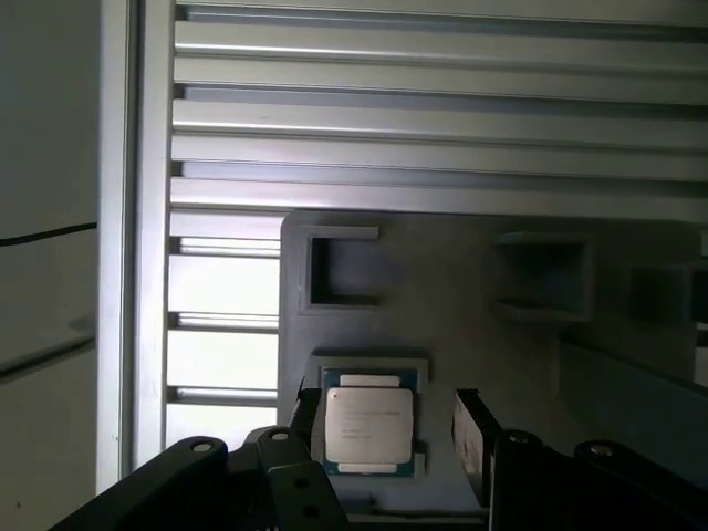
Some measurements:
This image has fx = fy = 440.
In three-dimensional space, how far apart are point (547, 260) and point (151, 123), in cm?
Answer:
21.5 cm.
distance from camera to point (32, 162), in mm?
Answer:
1033 mm.
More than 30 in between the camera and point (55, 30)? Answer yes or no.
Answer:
Yes.
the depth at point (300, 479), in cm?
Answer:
8.8 cm.
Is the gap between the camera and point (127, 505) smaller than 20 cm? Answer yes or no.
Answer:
Yes.
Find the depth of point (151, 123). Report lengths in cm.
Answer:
22.5 cm.
